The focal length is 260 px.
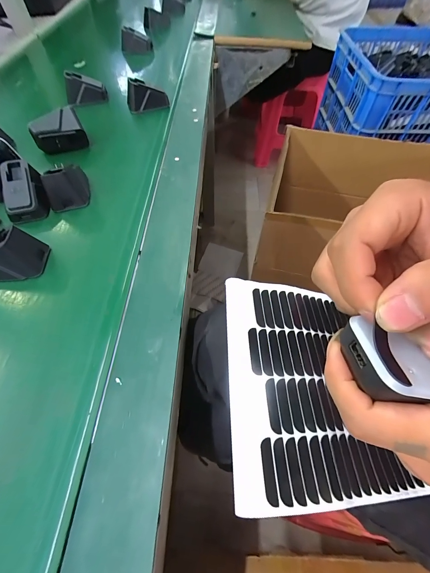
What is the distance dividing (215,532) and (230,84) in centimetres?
105.9

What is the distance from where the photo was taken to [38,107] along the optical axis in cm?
77.3

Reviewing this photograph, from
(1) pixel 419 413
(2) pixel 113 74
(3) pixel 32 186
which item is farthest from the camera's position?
(2) pixel 113 74

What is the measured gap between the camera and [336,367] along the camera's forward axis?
132 mm

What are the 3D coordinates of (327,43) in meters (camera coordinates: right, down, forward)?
(0.468, -1.009, 1.068)

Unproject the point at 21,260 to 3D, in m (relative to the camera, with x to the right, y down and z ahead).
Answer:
(-0.193, -0.026, 0.256)

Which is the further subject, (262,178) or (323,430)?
(262,178)

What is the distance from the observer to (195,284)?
1.136 meters

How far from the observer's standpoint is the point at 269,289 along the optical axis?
0.243m

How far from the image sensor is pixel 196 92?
47.5 cm

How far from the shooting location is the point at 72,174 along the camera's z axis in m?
0.305

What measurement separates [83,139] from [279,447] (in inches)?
17.83

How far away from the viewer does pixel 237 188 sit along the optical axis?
1.428 m

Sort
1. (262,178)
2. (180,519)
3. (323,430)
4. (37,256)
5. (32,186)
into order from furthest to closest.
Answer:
(262,178) → (180,519) → (32,186) → (37,256) → (323,430)

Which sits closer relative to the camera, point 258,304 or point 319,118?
point 258,304

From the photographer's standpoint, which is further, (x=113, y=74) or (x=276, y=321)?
(x=113, y=74)

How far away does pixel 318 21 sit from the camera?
1.042m

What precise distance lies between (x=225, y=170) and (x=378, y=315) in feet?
5.189

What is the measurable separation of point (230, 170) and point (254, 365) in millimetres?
1561

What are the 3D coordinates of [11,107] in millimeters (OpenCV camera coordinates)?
(-589, -518, 744)

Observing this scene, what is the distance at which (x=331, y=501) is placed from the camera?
0.540 ft

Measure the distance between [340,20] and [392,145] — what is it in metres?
0.774

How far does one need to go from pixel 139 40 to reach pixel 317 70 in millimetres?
873
